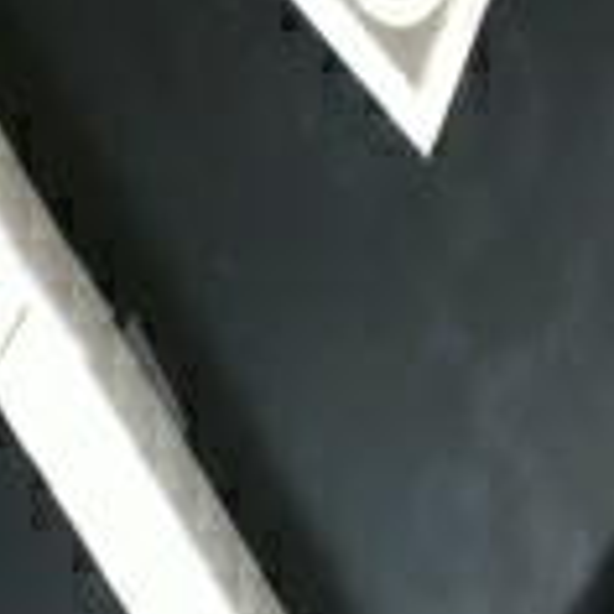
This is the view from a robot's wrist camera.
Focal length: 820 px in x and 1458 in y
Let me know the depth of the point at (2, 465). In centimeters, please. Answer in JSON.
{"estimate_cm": 24.3}
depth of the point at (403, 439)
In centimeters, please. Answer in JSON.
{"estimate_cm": 24.0}
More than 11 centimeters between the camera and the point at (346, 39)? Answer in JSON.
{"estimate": true}
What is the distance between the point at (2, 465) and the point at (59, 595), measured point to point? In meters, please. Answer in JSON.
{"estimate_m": 0.027}
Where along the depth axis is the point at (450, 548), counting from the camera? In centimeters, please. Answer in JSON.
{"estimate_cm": 24.4}
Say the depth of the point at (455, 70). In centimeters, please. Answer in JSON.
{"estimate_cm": 19.8}
